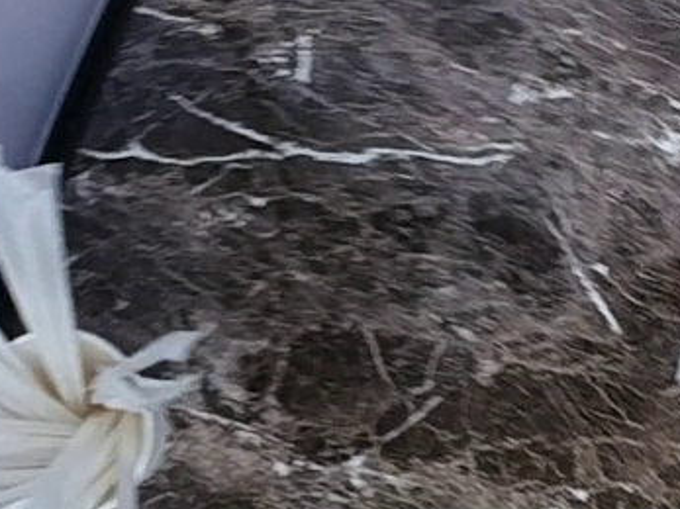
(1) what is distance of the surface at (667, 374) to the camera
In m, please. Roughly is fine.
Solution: approximately 0.39 meters
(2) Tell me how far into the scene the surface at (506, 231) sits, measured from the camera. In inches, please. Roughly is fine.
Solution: approximately 16 inches
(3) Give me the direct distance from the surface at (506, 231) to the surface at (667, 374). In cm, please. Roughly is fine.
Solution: approximately 14 centimeters
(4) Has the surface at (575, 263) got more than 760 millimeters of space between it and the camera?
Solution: no
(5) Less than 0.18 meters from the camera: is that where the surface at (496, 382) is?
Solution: no
